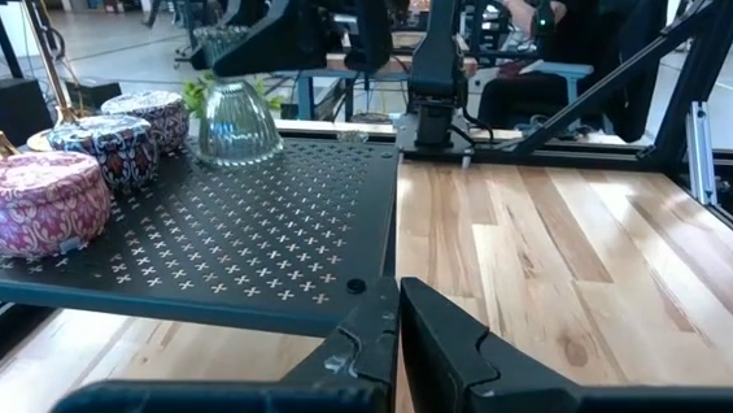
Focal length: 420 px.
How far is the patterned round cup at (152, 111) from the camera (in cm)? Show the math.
Actual size ~ 5.9 cm
Edge pixels: (127, 95), (187, 134)
Size in pixels = sqrt((187 - 127)**2 + (134 - 95)**2) = 72 px
Distance = focal length * actual size / size in pixels = 420 * 5.9 / 72 = 34.4 cm
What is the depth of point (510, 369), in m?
0.061
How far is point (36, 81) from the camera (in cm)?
267.5
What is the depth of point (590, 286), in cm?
42.5
